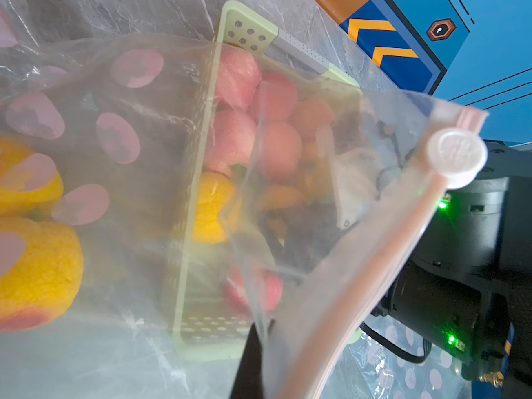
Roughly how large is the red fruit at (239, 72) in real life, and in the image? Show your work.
Real size ≈ 6.1 cm
Endpoints: (233, 107), (244, 50)
Size in the image = √((244 − 233)² + (107 − 50)²) = 58 px
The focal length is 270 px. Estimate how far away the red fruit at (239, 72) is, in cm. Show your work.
Depth = focal length × real size / size in the image = 270 × 6.1 / 58 = 28.4 cm
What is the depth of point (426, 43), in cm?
54.3
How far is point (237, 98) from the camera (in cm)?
29.3
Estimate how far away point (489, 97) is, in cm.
62.0
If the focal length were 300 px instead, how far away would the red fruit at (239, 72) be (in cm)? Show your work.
Depth = focal length × real size / size in the image = 300 × 6.1 / 58 = 31.6 cm
